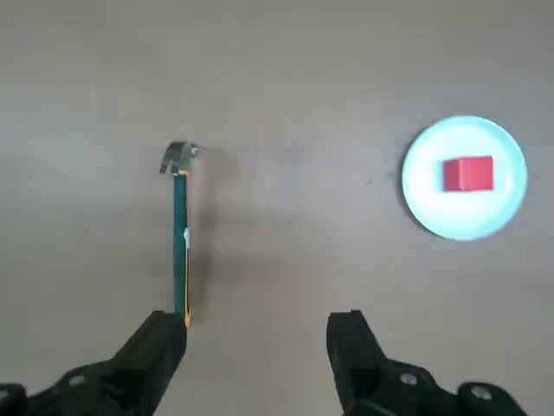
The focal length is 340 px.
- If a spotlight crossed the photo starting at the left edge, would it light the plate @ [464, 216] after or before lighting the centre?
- after
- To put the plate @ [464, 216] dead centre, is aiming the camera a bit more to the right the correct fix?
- yes
